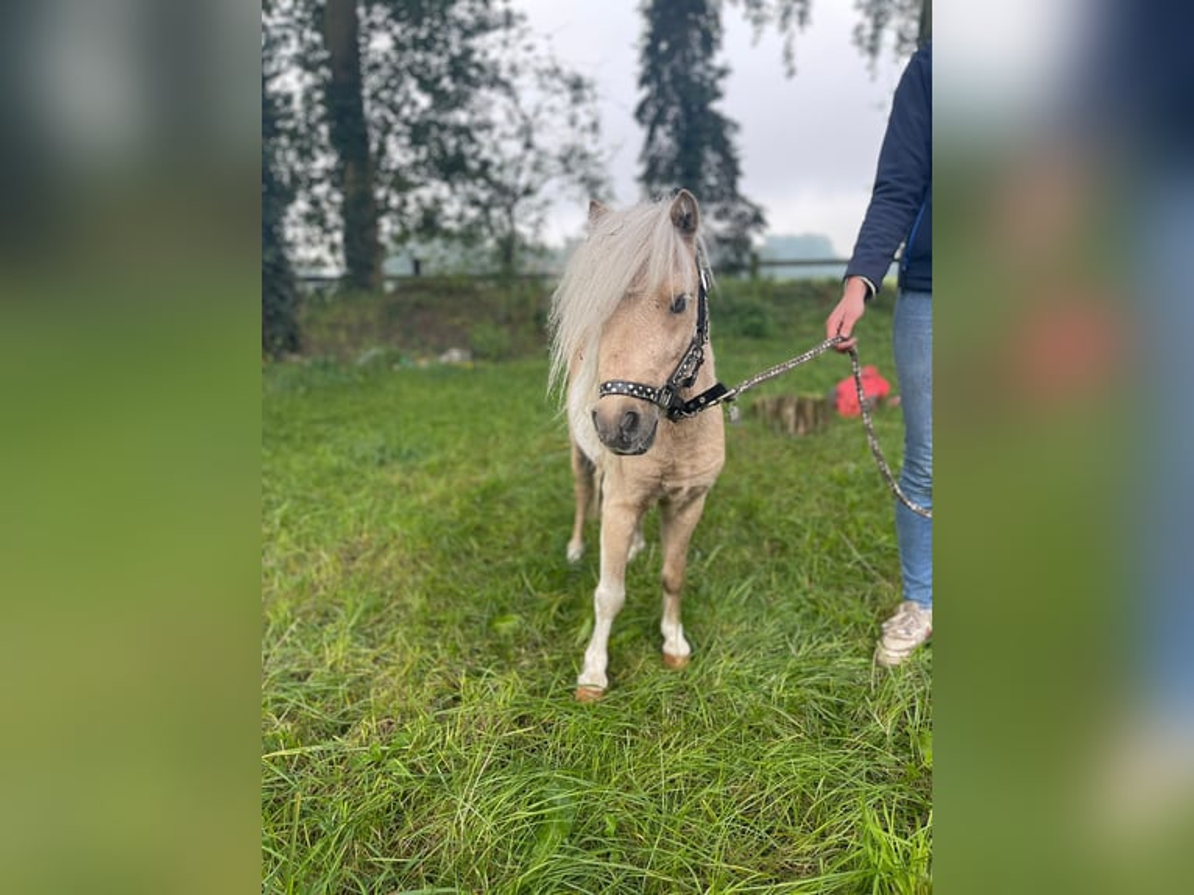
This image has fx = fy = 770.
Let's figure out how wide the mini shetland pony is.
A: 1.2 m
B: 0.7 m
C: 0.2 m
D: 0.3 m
D

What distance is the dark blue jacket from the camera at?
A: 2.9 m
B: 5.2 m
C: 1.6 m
C

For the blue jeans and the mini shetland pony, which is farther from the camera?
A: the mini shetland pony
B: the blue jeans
B

